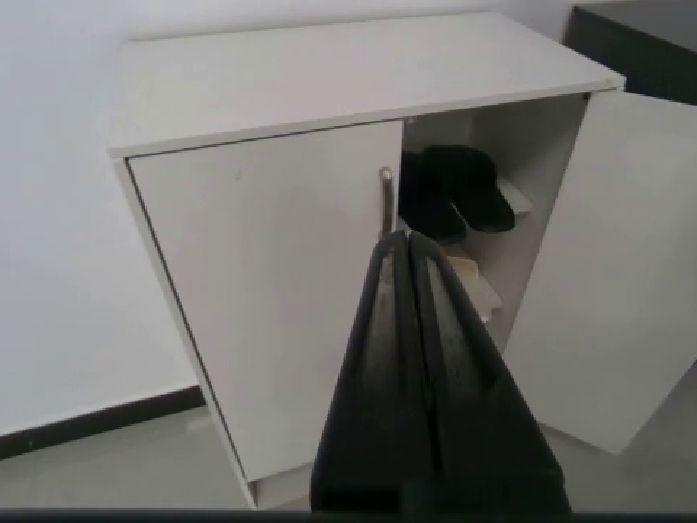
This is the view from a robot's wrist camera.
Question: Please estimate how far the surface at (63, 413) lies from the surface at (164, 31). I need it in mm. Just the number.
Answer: 714

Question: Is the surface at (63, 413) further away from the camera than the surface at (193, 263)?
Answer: Yes.

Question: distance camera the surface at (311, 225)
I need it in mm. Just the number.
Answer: 451

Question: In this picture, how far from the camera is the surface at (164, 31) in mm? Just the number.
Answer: 554

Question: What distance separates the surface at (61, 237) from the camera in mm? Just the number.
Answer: 675

